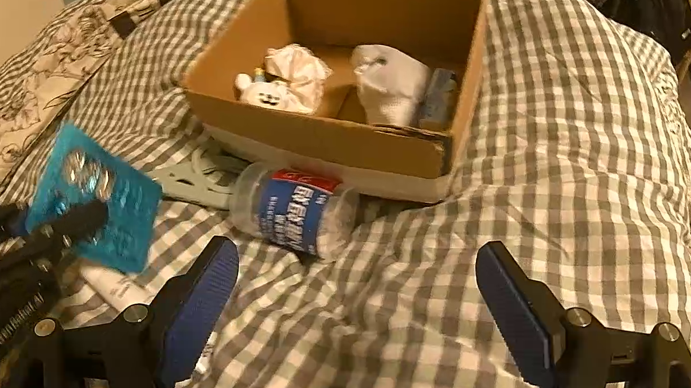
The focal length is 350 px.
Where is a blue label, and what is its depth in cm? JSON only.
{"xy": [293, 200], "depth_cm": 25.3}
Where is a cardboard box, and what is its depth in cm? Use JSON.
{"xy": [331, 9], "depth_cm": 37.1}
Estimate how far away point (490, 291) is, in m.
0.093
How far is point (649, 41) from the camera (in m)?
0.396
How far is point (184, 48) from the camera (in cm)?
39.3
